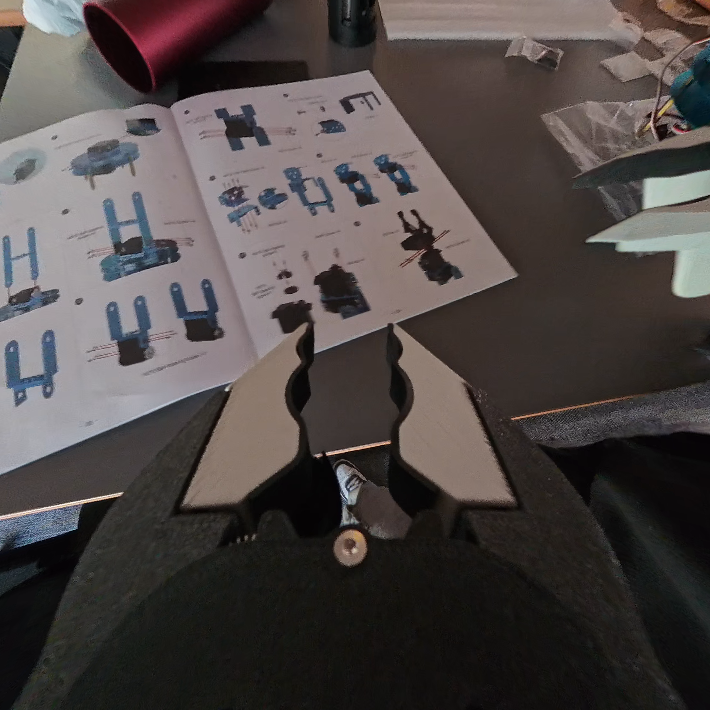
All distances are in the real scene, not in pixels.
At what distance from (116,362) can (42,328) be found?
59 millimetres

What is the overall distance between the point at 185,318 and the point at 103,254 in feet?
0.278

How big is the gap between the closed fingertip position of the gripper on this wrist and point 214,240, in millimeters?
155

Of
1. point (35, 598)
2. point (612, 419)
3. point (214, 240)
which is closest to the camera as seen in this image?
point (214, 240)

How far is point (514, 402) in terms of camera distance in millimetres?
205

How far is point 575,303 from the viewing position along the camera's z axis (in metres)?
0.235

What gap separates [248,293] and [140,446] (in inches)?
4.70

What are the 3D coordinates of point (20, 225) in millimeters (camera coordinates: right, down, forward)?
(-254, -98, 226)

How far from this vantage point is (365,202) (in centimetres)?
25.8

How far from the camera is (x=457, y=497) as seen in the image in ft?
0.208

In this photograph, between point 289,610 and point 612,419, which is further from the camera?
point 612,419

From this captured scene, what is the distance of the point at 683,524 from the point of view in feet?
0.549

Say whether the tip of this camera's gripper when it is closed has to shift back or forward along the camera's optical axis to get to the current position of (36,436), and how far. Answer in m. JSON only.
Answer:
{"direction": "forward", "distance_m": 0.024}

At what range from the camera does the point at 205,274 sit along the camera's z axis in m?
0.221

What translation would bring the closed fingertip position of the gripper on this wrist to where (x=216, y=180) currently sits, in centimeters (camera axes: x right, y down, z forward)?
(-11.7, -13.4, 10.1)

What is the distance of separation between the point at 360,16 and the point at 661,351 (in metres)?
0.435

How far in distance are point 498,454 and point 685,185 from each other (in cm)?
23.0

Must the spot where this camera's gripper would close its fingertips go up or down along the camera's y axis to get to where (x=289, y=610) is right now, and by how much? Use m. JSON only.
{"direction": "down", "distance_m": 0.052}

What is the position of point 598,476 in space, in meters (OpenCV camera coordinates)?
(0.168, 0.084, 0.206)

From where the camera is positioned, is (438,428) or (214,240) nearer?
(438,428)

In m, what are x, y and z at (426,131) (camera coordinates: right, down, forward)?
(0.071, -0.221, 0.296)

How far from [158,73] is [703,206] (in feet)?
1.340

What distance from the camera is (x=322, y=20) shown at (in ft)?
1.156

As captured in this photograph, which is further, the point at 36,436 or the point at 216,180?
the point at 216,180

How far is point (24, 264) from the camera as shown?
215mm

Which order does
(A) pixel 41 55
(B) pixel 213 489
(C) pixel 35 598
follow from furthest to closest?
(C) pixel 35 598
(A) pixel 41 55
(B) pixel 213 489

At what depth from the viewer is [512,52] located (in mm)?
348
